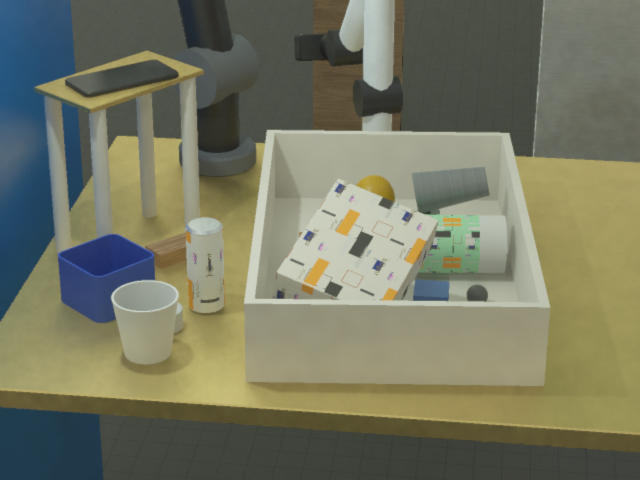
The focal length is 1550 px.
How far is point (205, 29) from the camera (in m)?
2.62
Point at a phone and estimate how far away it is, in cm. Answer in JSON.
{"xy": [121, 78], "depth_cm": 232.3}
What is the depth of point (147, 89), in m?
2.31
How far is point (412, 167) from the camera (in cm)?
258.4
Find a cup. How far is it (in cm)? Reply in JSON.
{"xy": [146, 319], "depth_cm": 208.4}
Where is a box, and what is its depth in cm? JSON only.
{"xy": [356, 249], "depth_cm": 214.4}
